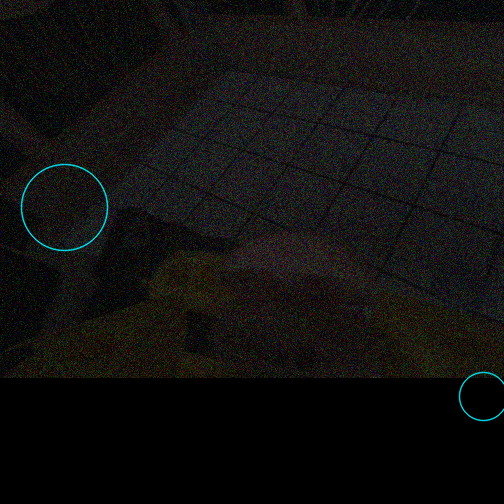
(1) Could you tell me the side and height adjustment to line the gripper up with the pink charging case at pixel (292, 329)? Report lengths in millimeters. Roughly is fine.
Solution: Right 4 millimeters; down 6 millimeters.
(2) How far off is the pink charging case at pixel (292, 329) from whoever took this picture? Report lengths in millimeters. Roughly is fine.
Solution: Around 95 millimeters.
